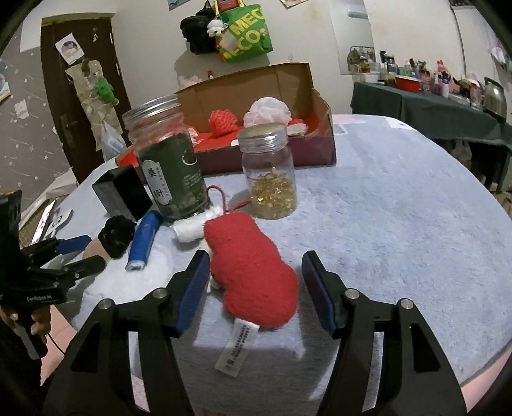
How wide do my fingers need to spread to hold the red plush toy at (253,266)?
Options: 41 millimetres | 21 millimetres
41 millimetres
